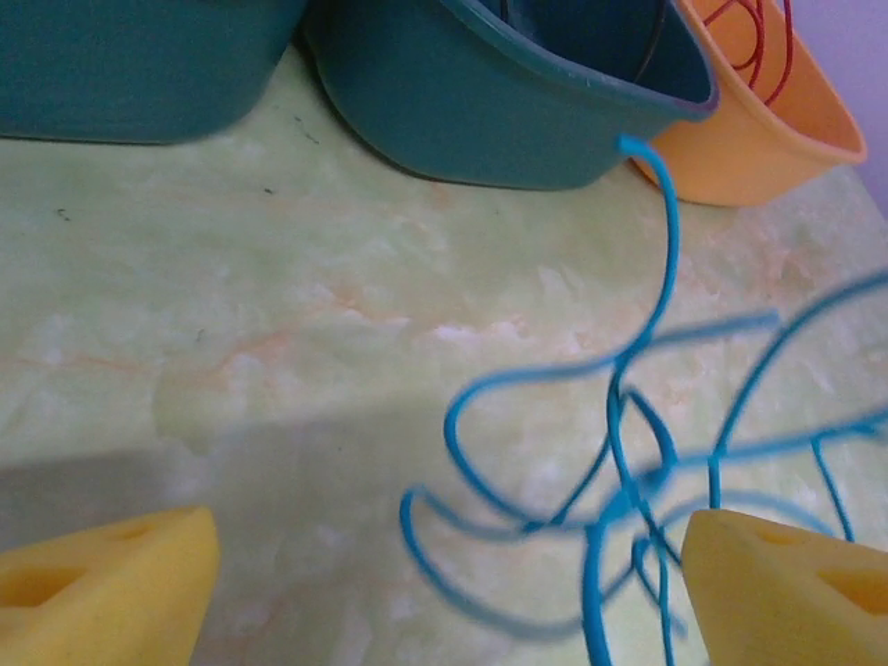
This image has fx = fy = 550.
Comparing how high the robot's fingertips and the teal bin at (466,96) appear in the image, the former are lower.
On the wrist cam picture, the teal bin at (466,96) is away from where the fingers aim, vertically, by 5.6 cm up.
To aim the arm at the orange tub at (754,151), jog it 14.4 cm to the right and 2.2 cm up.
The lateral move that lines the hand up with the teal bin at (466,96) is 0.3 cm to the right.
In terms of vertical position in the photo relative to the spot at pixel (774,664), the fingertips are further up.
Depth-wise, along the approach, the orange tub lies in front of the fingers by 20.3 cm.
